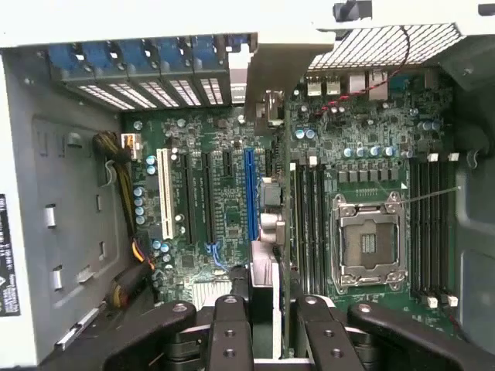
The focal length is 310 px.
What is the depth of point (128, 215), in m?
0.289
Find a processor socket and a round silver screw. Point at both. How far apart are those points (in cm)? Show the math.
Processor socket: pixel (368, 243), depth ≈ 30.4 cm
Round silver screw: pixel (365, 308), depth ≈ 10.4 cm
Offset across the image ≈ 8.2 cm
Depth offset = 30.4 − 10.4 = 20.0 cm
Straight-line distance = √(offset across the image² + depth offset²) = √(8.2² + 20.0²) = 21.6 cm
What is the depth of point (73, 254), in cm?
20.2
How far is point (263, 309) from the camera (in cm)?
11.8
